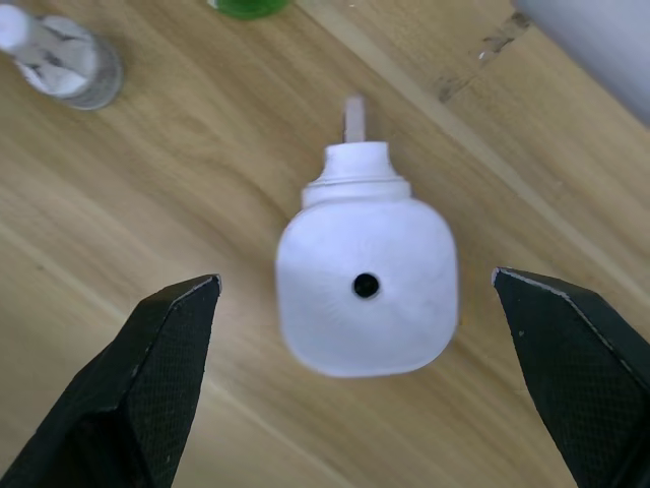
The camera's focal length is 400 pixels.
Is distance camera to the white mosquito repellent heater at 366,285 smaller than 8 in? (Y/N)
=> Y
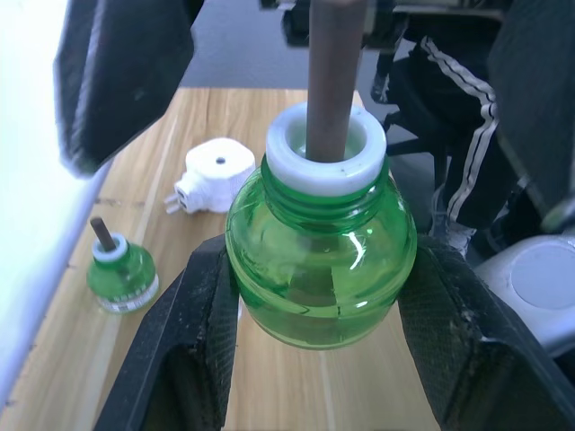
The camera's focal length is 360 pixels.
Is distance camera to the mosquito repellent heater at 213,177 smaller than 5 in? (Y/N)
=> N
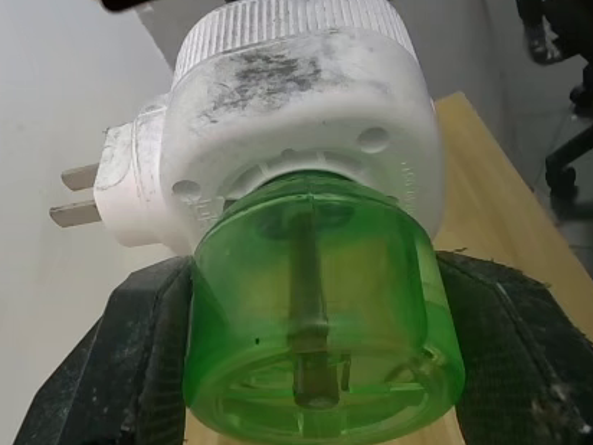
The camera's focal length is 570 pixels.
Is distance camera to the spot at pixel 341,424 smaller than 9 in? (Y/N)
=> Y
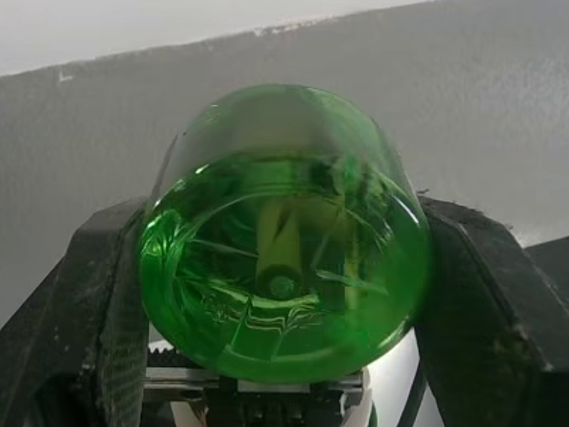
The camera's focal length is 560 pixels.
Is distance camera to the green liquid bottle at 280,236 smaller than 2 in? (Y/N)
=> N
